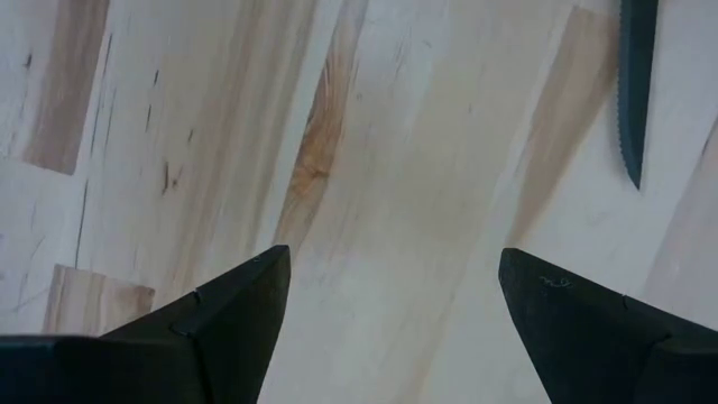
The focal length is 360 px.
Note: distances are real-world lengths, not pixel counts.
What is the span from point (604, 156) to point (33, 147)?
25.1cm

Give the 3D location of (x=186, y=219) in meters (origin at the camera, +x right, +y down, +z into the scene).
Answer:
(-0.077, 0.006, 0.159)

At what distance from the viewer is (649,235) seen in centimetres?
17.5

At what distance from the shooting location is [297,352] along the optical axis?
0.566 ft

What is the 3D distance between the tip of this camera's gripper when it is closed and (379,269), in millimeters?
60

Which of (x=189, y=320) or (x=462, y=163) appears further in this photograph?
(x=462, y=163)

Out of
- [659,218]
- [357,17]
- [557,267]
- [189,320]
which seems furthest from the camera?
[659,218]

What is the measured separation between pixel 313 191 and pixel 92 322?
0.118m

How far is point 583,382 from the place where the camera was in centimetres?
7.1

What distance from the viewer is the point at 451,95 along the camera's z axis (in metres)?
0.158

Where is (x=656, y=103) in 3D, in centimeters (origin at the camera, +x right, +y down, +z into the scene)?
(13.5, -4.6, 16.5)

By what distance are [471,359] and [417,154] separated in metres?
0.105

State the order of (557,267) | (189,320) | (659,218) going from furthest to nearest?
(659,218) → (557,267) → (189,320)

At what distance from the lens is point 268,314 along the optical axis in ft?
0.290

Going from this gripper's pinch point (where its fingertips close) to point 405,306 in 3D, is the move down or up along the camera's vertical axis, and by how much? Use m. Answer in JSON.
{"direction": "down", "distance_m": 0.029}

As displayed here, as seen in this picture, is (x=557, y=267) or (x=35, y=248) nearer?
(x=557, y=267)

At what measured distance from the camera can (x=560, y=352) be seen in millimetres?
78

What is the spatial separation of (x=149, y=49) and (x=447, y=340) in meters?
0.185

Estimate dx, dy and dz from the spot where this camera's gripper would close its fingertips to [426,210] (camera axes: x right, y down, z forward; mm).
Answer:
(19, -17, 56)

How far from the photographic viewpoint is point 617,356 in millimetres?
63

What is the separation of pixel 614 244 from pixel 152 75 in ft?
0.732

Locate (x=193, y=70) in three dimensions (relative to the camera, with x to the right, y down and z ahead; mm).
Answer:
(-70, -56, 150)

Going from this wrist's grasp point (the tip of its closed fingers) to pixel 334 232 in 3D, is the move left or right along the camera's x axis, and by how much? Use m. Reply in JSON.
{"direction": "left", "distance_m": 0.022}

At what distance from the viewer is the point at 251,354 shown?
0.080 metres

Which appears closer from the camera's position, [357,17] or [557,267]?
[557,267]

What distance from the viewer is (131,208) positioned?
0.157 m

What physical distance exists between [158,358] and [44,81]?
15.8cm
